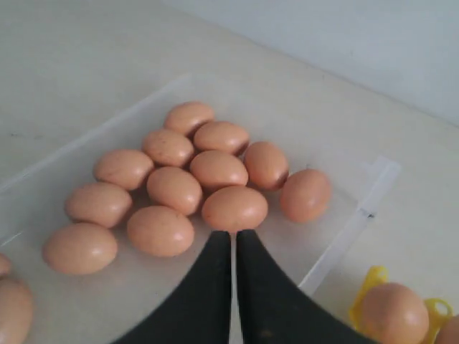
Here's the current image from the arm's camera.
Which way to the bright yellow lattice tray at 371,277 from the tool tip, left or right?
right
How much more forward travel do the fingers need to be level with the brown egg at 160,231?
15 centimetres
Fingertips to the smaller-looking egg at 217,168: how far?
21 centimetres
